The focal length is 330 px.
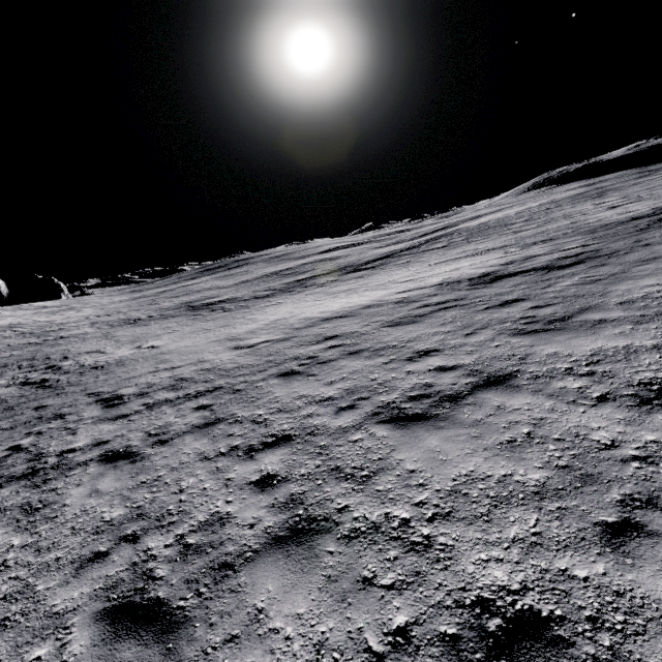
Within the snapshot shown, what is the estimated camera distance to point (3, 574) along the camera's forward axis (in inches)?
174

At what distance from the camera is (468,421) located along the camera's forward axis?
497cm

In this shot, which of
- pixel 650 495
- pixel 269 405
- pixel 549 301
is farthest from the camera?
pixel 549 301

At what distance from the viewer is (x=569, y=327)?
23.9ft

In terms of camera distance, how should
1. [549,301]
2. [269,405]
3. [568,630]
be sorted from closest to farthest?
[568,630] → [269,405] → [549,301]

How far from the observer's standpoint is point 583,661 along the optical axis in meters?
2.20

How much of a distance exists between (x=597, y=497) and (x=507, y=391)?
7.57 ft

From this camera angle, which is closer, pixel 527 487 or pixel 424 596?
pixel 424 596

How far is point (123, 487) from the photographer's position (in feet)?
18.6

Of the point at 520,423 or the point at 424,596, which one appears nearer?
the point at 424,596

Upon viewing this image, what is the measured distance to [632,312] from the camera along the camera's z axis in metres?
7.07

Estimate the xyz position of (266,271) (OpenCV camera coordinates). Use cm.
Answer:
(-951, -875, 4869)

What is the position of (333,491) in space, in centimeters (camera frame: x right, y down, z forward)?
(3, 208, 429)

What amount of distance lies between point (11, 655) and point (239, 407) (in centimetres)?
473

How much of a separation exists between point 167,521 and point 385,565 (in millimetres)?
3127

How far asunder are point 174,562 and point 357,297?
1502 cm

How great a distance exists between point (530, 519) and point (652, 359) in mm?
3999

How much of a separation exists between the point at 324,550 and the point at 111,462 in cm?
536

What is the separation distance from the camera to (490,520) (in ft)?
10.9

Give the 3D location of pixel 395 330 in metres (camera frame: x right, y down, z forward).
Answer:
(2.02, -0.02, 10.36)

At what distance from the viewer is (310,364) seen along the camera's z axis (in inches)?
364

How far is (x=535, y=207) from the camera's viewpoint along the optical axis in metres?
32.0

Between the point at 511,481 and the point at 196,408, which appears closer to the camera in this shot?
the point at 511,481
